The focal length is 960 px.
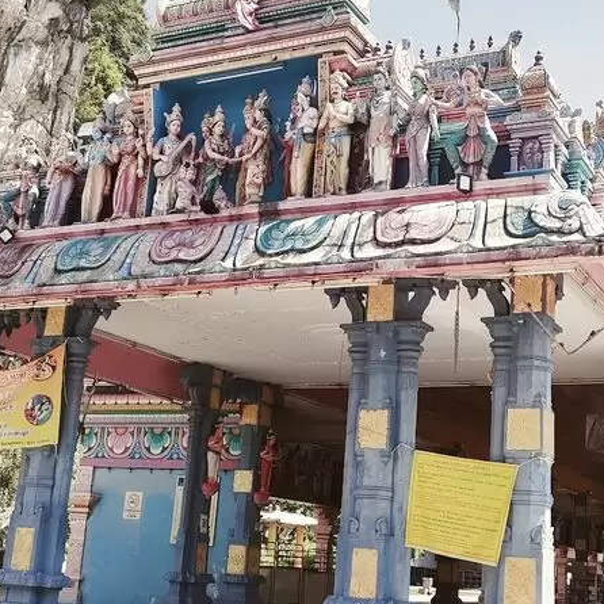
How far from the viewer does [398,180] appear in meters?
9.62

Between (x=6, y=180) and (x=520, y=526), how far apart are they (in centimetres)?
797

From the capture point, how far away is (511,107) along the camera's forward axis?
9.25 metres

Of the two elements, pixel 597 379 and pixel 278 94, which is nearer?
pixel 278 94

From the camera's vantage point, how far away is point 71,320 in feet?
36.3

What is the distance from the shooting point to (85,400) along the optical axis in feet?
55.5

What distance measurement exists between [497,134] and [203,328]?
195 inches

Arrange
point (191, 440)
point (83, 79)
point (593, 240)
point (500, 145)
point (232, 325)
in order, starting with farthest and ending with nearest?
point (83, 79), point (191, 440), point (232, 325), point (500, 145), point (593, 240)

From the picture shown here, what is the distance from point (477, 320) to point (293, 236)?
9.34 feet

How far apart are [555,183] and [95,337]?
696 centimetres

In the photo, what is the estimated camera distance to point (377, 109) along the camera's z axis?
31.6ft

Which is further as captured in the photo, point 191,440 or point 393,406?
point 191,440

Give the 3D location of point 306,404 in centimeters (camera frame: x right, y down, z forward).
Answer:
(9, 178, 1667)

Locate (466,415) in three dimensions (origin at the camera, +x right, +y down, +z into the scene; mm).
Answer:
(2858, 1962, 16484)

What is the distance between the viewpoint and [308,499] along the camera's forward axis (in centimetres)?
1922

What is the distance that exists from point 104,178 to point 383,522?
18.0ft

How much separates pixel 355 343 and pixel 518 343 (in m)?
1.60

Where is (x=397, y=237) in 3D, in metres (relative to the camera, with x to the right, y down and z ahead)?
(0.88, -0.59, 8.74)

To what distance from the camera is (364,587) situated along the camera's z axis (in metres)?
8.47

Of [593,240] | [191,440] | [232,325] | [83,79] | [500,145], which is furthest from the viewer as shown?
[83,79]

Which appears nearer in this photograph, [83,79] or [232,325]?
[232,325]

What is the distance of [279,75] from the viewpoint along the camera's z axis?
10.7 meters

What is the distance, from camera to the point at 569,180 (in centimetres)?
915
